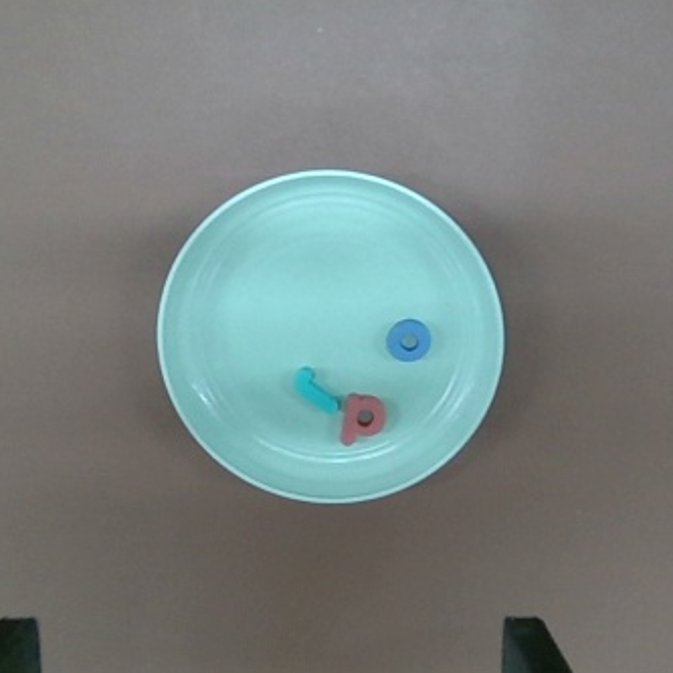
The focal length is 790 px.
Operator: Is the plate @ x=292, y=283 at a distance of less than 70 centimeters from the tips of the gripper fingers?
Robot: yep
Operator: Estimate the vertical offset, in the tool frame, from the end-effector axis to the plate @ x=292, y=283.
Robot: up by 6.8 centimeters
